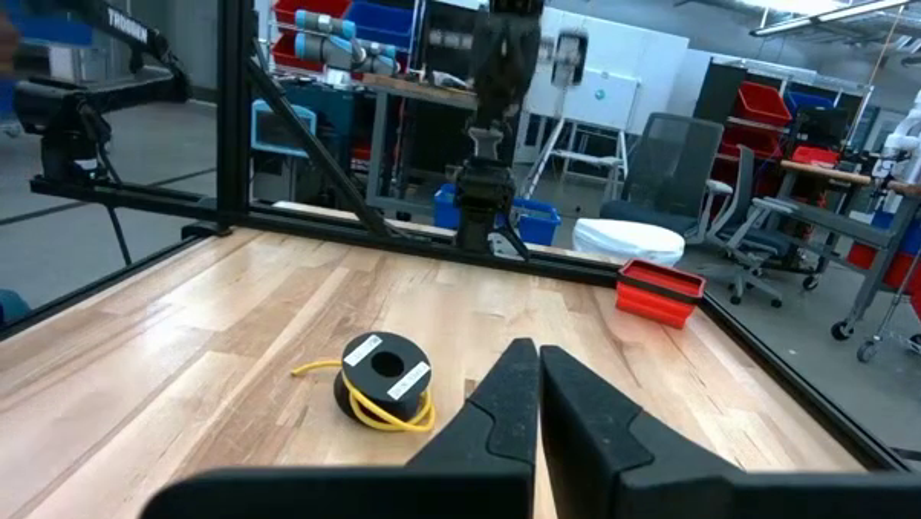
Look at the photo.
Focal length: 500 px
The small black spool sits 30 centimeters from the gripper's fingertips.
